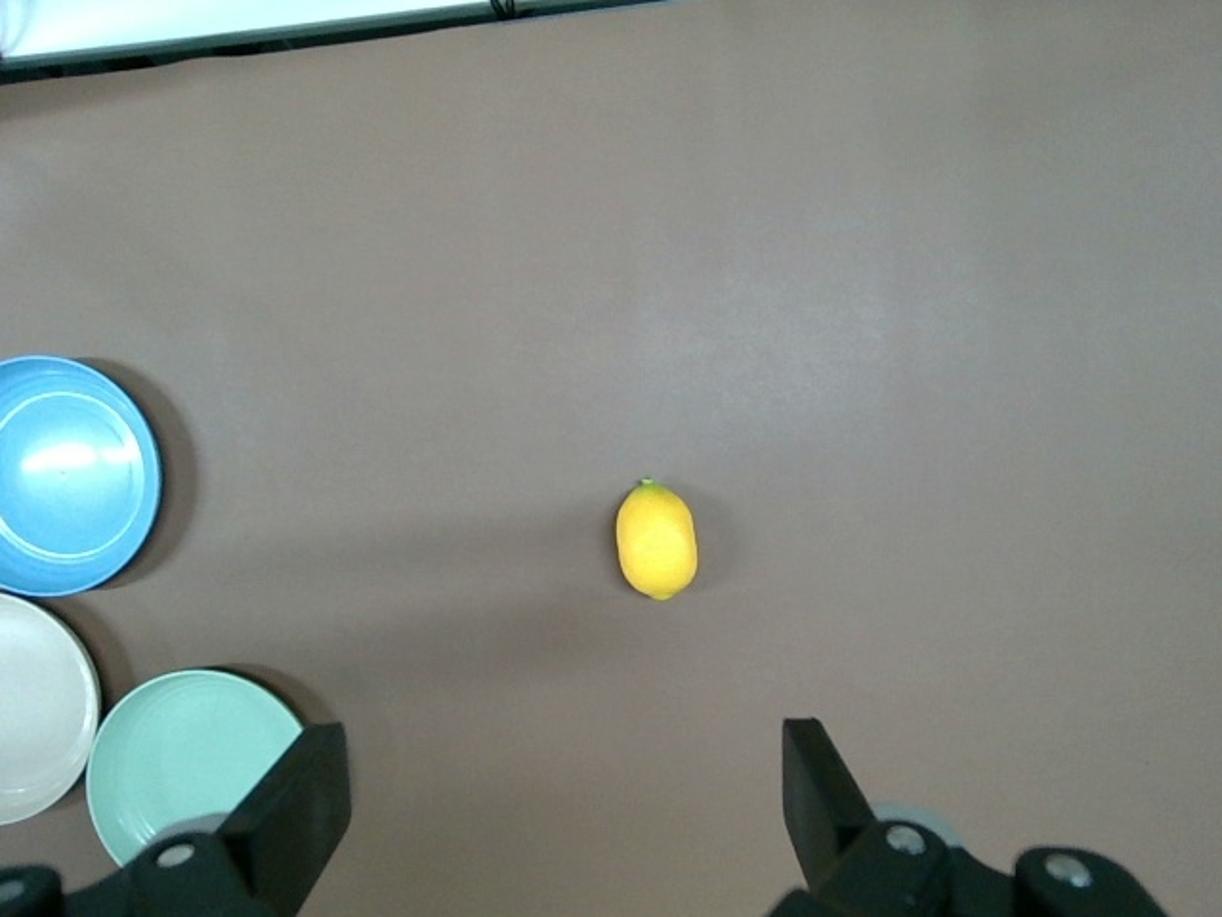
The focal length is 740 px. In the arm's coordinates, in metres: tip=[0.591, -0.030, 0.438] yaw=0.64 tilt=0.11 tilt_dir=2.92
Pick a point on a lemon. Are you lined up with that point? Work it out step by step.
Lemon: pixel (655, 530)
Where the gripper would land: (633, 524)
Offset right in the image ≈ 0.016 m
Offset up in the image ≈ -0.005 m
Image right, in the arm's axes = (cos(yaw), sin(yaw)) = (cos(0.64), sin(0.64)) = (0.802, 0.597)
Image up, in the arm's axes = (-sin(yaw), cos(yaw)) = (-0.597, 0.802)
Move = offset right · image right + offset up · image up = 0.016 · (0.802, 0.597) + (-0.005) · (-0.597, 0.802) = (0.016, 0.006) m
New position = tip + move = (0.591, -0.030) + (0.016, 0.006) = (0.607, -0.024) m
Distance to move = √(0.016² + 0.006²) = 0.017 m
Lined up (within 0.02 m)? 0.017 < 0.02, so yes
